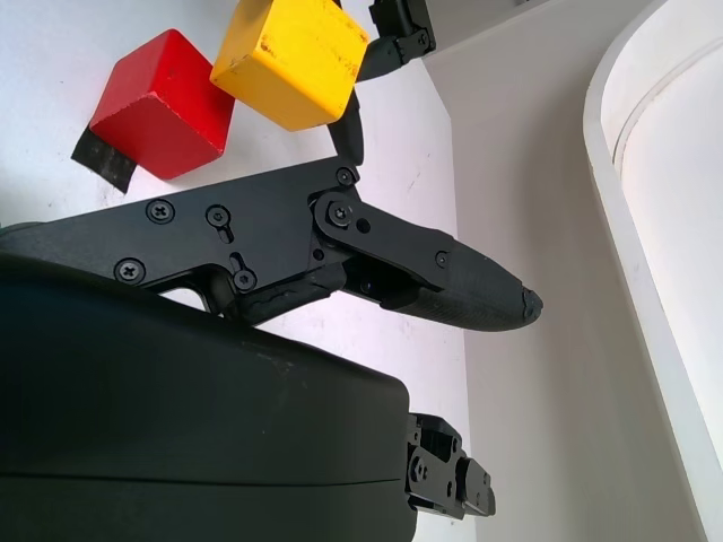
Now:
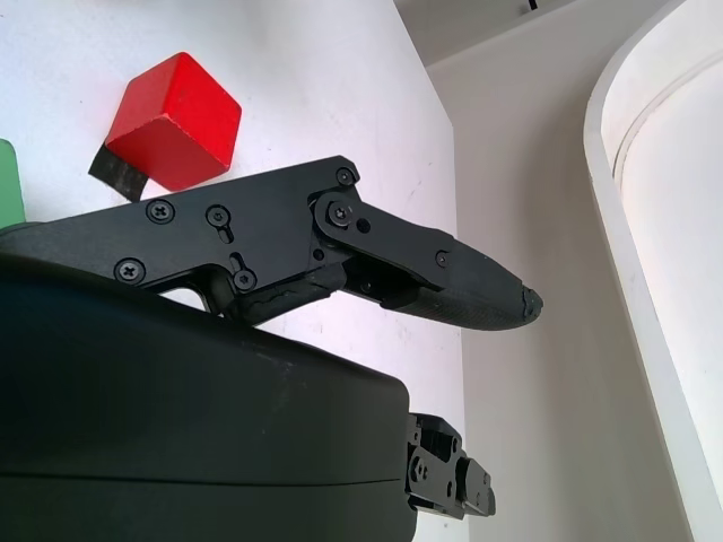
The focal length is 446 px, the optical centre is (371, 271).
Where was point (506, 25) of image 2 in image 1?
[502, 16]
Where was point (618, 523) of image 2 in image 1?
[625, 516]
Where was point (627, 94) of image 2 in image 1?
[626, 82]
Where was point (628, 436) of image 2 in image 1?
[634, 428]
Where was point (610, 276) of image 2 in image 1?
[612, 267]
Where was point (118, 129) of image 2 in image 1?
[103, 110]
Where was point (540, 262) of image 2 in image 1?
[541, 254]
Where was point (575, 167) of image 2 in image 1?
[574, 158]
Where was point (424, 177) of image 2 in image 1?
[422, 169]
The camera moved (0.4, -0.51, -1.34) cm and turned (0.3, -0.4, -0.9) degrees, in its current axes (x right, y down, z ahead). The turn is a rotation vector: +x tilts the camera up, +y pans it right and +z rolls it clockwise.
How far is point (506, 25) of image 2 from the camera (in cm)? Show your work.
Match in image 1: (502, 16)
Lens distortion: small
With the camera's turn undone = (502, 16) rotated by (-0.3, 0.4, 0.9) degrees = (509, 21)
Disparity in y = 21 - 25 = -4 px, too small to triangulate
Estimated depth ≈ 130.1 cm
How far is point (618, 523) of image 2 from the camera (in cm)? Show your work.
Match in image 1: (625, 516)
Lens distortion: small
With the camera's turn undone = (625, 516) rotated by (-0.3, 0.4, 0.9) degrees = (626, 524)
Disparity in x = 626 - 618 = 8 px, too small to triangulate
Estimated depth ≈ 64.9 cm
